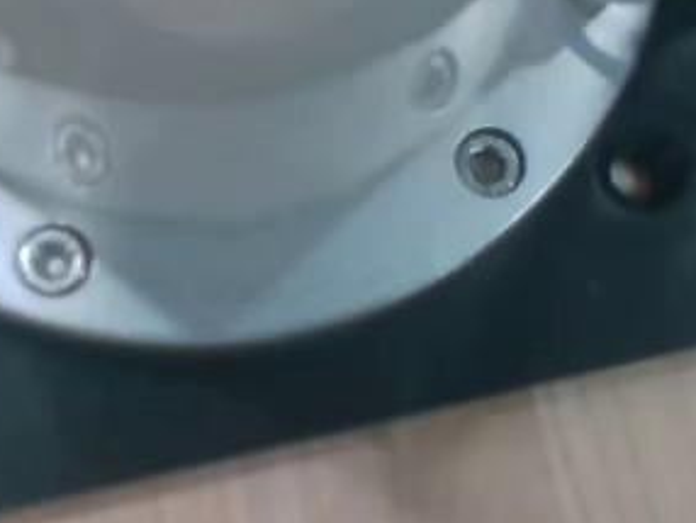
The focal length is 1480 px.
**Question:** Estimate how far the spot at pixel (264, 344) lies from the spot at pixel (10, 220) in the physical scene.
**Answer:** 3.3 centimetres

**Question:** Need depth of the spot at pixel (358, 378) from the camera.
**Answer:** 18.4 centimetres

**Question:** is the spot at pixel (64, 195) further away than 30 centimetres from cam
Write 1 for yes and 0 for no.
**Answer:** 0

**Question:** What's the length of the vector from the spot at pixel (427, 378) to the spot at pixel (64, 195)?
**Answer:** 5.0 centimetres

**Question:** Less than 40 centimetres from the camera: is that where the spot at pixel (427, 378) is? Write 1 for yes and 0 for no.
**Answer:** 1

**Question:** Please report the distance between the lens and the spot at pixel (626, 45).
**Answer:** 18.4 centimetres

